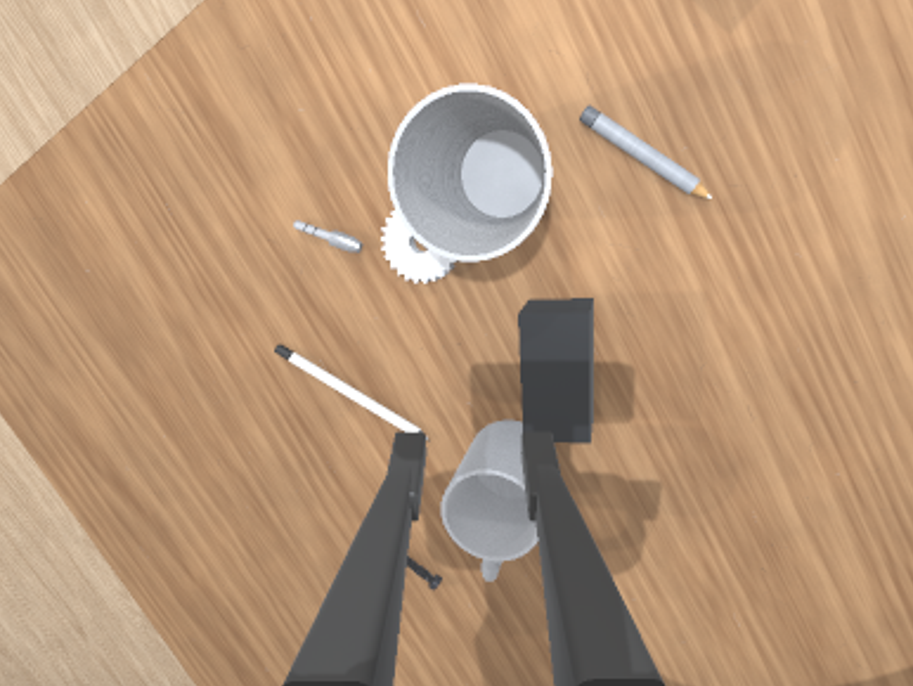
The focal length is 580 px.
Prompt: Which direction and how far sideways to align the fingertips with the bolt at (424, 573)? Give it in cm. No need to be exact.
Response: Estimate: 4 cm to the left.

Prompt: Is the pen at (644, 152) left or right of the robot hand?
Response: I'd say right.

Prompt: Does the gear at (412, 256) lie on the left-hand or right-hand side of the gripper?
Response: Left for the gear at (412, 256).

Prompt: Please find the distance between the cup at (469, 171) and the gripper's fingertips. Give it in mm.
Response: roughly 266 mm

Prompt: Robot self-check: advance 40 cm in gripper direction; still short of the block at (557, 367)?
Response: no

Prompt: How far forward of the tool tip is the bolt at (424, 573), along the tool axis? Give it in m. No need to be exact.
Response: Roughly 0.22 m ahead of the tips.

